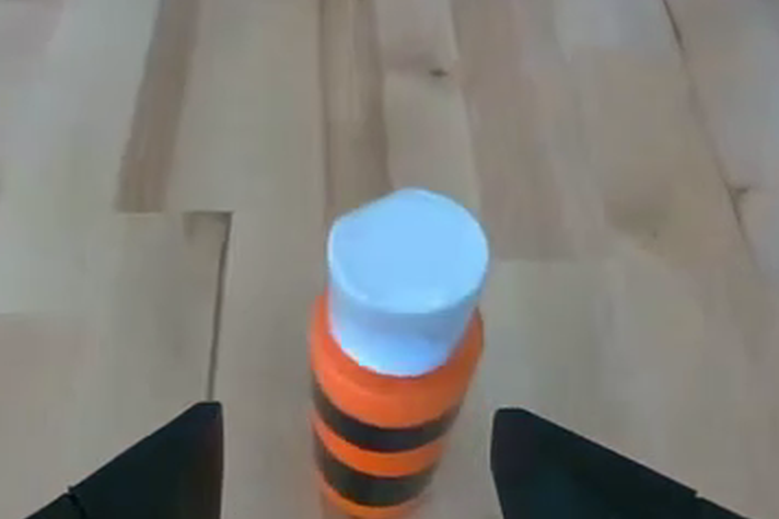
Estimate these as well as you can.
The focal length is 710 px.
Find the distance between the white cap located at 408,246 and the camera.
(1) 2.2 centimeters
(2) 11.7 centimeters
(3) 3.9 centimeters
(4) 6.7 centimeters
(2)
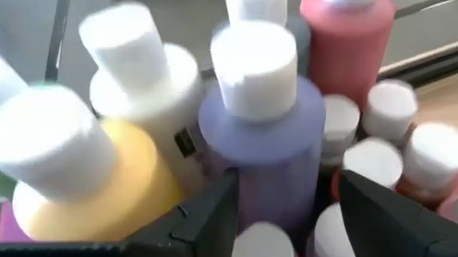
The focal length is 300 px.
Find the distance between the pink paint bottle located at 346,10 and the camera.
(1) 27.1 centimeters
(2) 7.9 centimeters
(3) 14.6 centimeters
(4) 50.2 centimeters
(3)
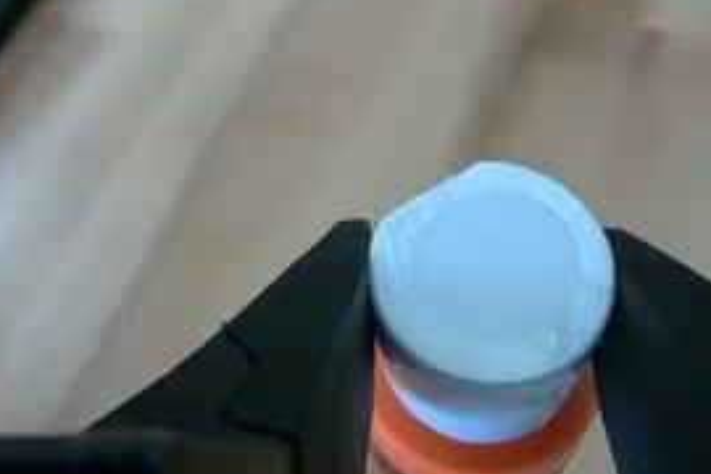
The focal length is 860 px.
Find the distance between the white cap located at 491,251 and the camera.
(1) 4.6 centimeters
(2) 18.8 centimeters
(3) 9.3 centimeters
(3)
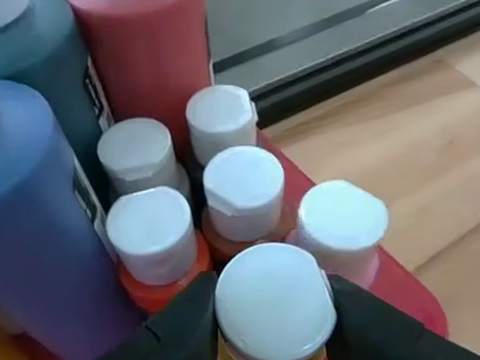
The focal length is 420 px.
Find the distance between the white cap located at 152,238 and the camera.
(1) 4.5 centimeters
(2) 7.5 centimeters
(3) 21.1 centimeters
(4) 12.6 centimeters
(4)
